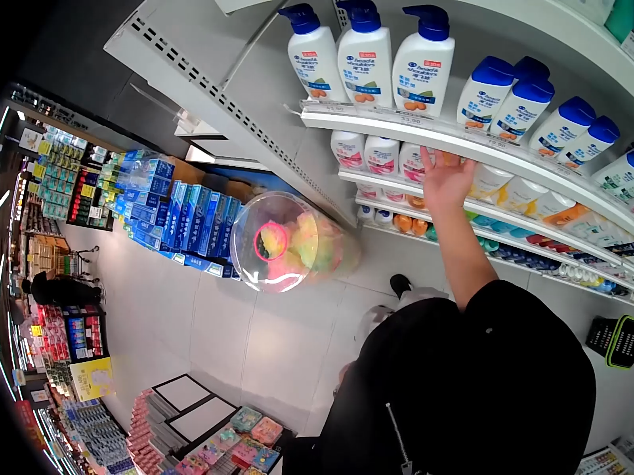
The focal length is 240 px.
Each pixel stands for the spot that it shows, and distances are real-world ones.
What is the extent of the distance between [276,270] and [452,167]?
61.5 centimetres

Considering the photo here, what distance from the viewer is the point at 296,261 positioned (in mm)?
833

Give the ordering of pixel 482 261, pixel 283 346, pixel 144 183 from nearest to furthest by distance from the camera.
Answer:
pixel 482 261
pixel 144 183
pixel 283 346

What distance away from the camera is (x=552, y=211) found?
1.328 ft

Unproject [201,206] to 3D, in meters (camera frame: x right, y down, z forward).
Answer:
(-0.387, -0.101, 0.745)

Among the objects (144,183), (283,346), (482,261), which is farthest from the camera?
(283,346)

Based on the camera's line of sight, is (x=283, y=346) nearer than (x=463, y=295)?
No

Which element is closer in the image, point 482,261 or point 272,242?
point 482,261

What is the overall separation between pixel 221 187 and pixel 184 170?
0.24 m

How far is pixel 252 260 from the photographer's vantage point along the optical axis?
0.93 meters

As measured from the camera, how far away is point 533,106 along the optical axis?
0.19 metres

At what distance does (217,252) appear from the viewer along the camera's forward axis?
807 mm

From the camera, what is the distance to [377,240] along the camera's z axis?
1371 millimetres

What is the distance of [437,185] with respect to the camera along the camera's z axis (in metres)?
0.39

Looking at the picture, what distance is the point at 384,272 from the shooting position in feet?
4.46

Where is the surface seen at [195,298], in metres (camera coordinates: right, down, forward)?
(-0.990, 0.476, 1.749)

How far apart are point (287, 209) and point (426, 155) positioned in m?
0.79

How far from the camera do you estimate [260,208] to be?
3.189ft

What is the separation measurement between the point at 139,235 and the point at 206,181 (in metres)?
0.36

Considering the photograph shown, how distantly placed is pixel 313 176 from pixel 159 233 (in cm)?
57.2

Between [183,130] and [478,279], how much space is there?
0.80 meters

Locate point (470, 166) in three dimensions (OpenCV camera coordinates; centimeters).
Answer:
(26.6, -12.8, 35.4)
